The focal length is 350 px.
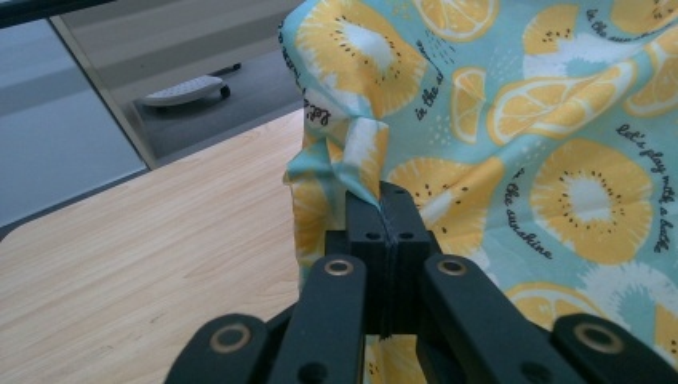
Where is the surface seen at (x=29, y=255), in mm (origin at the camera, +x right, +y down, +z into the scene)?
(-307, 62, 342)

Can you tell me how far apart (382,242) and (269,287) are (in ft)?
0.738

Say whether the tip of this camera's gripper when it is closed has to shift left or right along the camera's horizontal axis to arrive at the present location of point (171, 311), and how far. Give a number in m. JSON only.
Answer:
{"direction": "left", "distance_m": 0.144}

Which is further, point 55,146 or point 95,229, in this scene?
point 55,146

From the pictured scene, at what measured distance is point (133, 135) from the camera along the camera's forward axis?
1233mm

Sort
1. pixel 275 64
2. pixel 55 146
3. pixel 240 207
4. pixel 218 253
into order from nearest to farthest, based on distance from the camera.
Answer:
pixel 218 253, pixel 240 207, pixel 55 146, pixel 275 64

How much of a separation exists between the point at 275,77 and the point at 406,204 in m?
1.907

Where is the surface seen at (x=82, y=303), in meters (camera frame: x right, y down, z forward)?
(-0.220, 0.095, 0.294)

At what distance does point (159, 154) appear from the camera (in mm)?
1466

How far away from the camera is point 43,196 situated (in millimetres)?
1168

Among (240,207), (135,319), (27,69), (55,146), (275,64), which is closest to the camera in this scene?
(135,319)

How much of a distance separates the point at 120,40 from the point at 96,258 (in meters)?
1.026

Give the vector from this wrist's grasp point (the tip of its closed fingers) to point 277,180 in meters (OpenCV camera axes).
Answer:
(-0.077, -0.021, 0.268)

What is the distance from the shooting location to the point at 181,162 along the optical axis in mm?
426

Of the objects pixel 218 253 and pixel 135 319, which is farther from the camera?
pixel 218 253

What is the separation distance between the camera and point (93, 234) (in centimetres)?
35.4

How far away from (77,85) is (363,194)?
1.301 meters

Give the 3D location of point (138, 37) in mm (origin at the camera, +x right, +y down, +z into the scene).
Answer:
(-642, -494, 1100)

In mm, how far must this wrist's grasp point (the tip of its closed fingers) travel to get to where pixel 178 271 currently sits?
253

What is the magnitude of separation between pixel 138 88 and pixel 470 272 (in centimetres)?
137.0

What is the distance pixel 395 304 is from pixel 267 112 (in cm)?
161.2

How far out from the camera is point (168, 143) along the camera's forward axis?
151.9 cm

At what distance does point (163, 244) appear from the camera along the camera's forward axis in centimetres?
33.2

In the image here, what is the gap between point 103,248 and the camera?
337 mm

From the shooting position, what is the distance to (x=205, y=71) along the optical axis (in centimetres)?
128.4

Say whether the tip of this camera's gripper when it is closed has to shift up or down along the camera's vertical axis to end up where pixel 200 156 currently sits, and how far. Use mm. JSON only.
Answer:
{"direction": "up", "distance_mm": 53}

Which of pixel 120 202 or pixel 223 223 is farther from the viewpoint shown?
pixel 120 202
